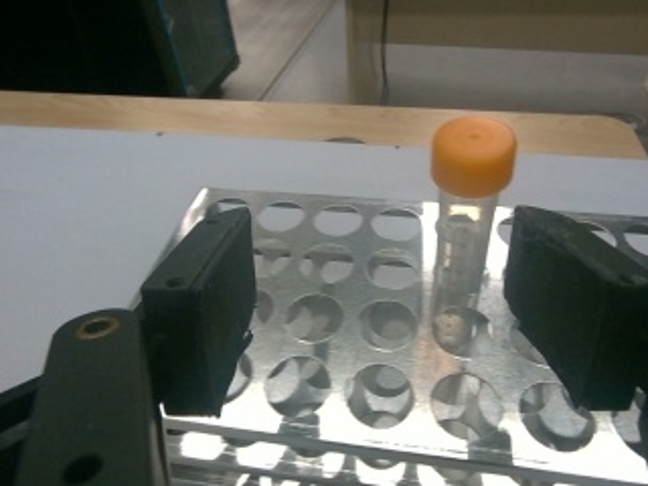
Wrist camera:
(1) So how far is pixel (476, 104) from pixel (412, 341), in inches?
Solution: about 72.2 in
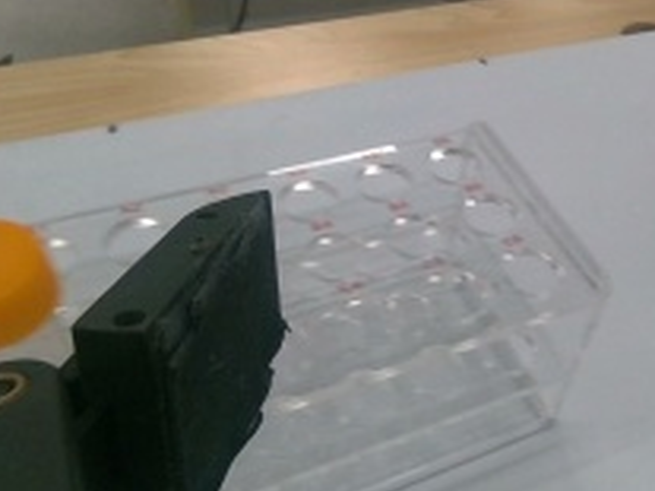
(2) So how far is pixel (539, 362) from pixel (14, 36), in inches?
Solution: about 69.5 in
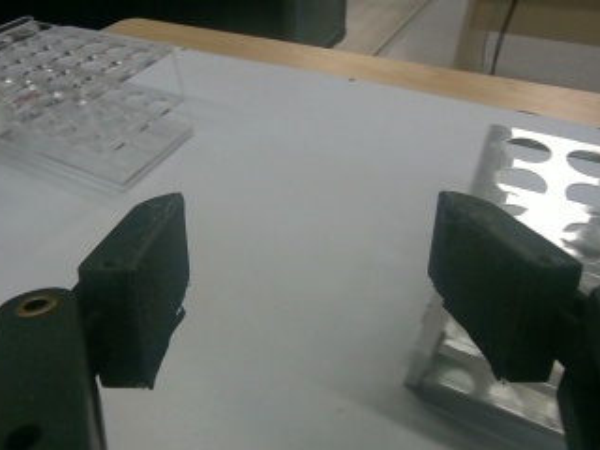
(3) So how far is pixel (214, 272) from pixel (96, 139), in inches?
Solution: about 4.6 in
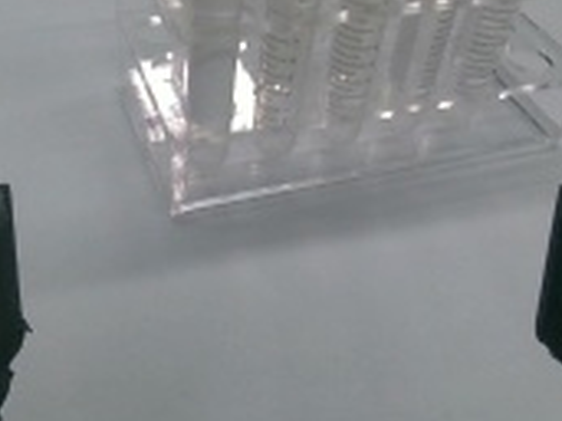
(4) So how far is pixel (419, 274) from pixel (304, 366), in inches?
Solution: about 2.1 in
